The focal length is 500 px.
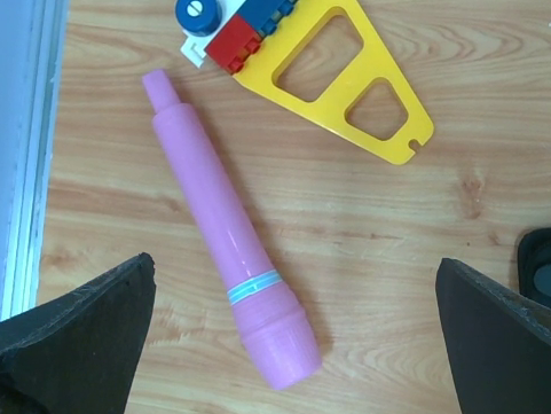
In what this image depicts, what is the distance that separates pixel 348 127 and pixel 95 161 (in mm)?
203

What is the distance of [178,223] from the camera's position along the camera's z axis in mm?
371

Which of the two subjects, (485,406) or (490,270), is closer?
(485,406)

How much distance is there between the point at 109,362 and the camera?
4.49 inches

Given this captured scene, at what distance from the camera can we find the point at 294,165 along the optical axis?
1.137ft

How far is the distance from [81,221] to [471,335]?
342mm

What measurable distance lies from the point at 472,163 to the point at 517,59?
0.072 meters

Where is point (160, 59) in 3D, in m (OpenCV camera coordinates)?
(-0.087, -0.112, 0.382)

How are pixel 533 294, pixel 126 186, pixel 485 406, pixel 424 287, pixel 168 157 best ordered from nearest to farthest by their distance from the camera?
pixel 485 406, pixel 533 294, pixel 424 287, pixel 168 157, pixel 126 186

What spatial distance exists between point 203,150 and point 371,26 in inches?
5.38

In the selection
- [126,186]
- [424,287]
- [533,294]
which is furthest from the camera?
[126,186]

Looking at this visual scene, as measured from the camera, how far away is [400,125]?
326 mm

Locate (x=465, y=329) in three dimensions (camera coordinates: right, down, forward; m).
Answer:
(0.048, 0.031, 0.122)

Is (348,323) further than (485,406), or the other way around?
(348,323)

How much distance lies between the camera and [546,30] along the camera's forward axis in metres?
0.303

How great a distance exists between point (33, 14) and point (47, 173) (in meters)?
0.155

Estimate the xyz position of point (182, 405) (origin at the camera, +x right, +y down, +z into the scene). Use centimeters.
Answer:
(-6.7, 14.5, 36.3)

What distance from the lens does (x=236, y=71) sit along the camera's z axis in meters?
0.328

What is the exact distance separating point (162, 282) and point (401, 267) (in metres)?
0.175

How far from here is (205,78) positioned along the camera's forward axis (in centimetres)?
37.0

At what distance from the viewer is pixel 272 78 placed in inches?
13.09

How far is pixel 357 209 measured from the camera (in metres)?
0.332

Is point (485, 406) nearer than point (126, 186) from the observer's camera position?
Yes
